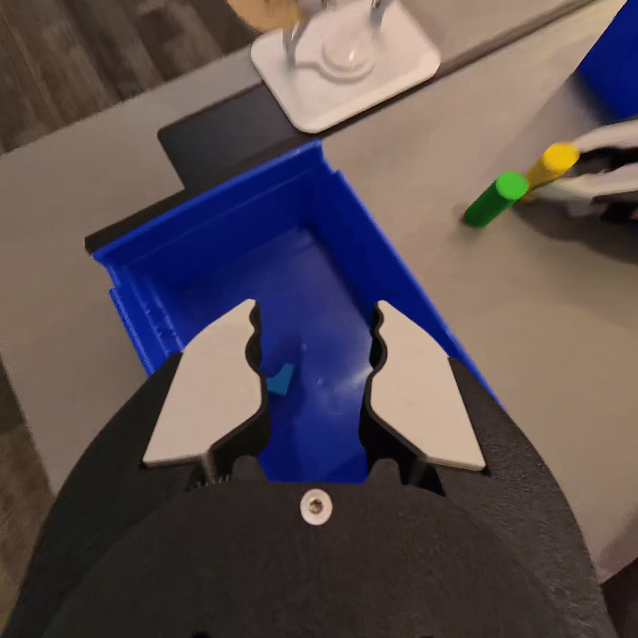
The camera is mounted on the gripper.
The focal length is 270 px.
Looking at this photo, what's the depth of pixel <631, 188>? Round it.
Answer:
about 10 in
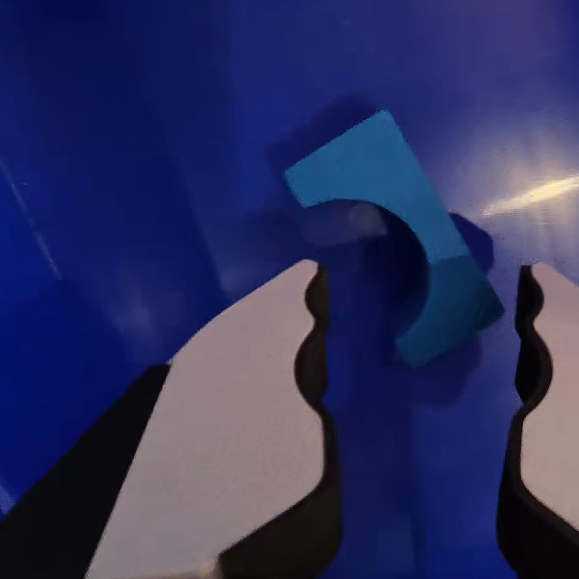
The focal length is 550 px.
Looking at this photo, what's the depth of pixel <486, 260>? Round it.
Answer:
about 6 in
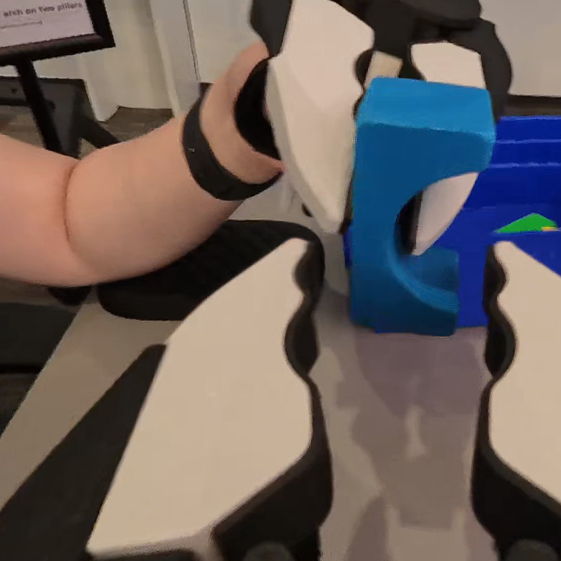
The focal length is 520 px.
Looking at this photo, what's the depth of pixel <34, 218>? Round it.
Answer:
about 17 in
